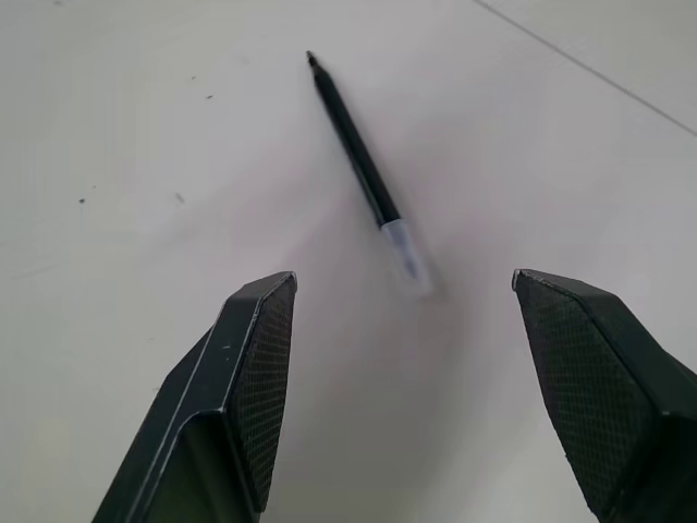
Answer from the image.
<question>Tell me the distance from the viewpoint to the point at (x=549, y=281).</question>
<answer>0.087m or so.</answer>
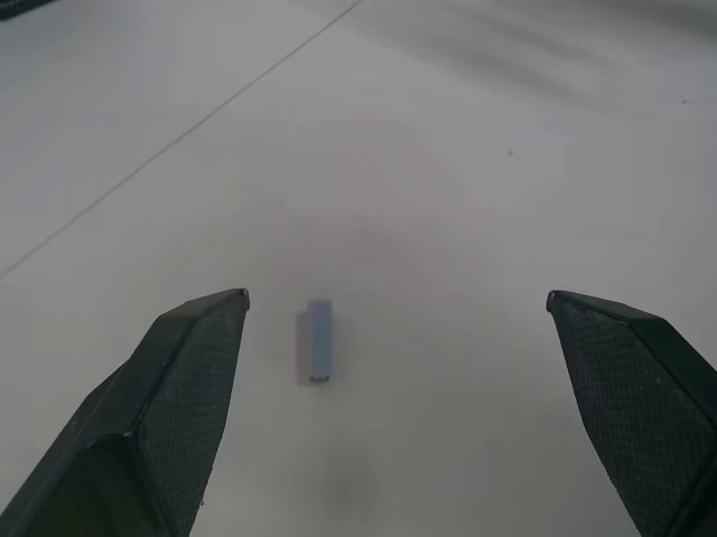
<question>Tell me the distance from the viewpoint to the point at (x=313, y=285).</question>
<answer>0.196m or so.</answer>
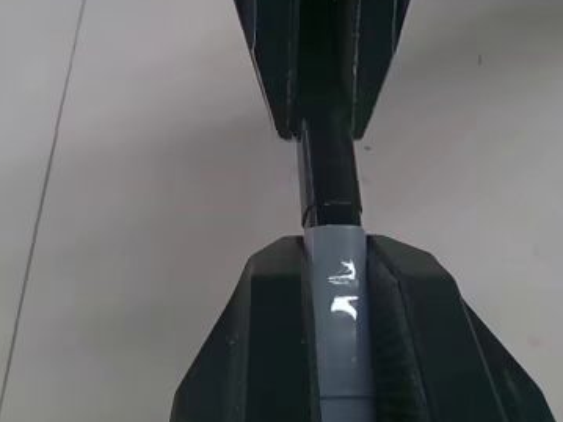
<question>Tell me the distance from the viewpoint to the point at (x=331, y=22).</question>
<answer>0.113m or so.</answer>
